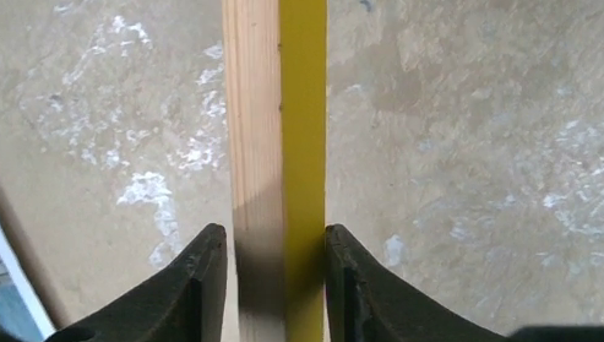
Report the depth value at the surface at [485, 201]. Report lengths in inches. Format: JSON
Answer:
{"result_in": 8.8}
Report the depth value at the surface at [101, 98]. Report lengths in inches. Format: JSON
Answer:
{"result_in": 10.1}
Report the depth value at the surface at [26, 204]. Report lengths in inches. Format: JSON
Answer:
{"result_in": 11.4}
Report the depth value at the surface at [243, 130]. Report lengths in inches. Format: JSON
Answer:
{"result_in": 5.0}
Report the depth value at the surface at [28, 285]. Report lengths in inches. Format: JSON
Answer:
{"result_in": 11.9}
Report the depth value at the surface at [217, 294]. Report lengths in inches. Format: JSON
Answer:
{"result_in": 4.7}
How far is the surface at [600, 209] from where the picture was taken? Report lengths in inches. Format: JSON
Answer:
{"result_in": 8.3}
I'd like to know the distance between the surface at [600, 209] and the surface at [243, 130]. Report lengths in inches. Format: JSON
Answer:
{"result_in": 6.2}
